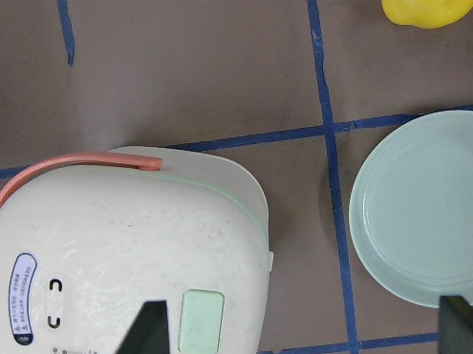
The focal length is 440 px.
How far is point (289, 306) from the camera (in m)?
0.476
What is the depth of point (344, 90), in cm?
44.2
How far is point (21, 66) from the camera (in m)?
0.447
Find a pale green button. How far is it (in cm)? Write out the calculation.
Pixel: (203, 304)
Edge pixels: (180, 321), (220, 325)
Size in the image = √((220 − 180)² + (325 − 321)²) = 40 px
Real size ≈ 2.6 cm
Distance = focal length × real size ÷ size in the image = 440 × 2.6 ÷ 40 = 28.6 cm
